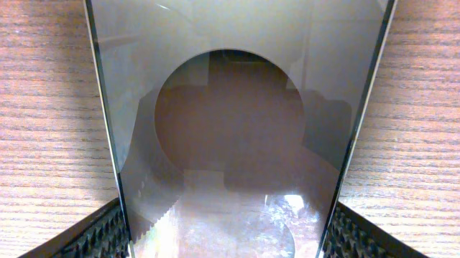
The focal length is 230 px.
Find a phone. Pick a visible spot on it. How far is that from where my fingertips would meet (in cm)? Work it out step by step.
Where the fingertips would meet: pixel (229, 211), depth ≈ 9.5 cm
Phone: pixel (235, 78), depth ≈ 6.8 cm
Ahead = object depth - fingertip depth = 6.8 - 9.5 = -2.7 cm
Right of the fingertips ≈ 0.2 cm
Down from the fingertips ≈ -4.9 cm
Total distance = √(ahead² + right² + down²) = √((-2.7)² + 0.2² + (-4.9)²) = 5.6 cm
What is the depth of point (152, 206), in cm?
8.7
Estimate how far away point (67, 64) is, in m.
0.073
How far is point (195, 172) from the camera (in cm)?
8.0
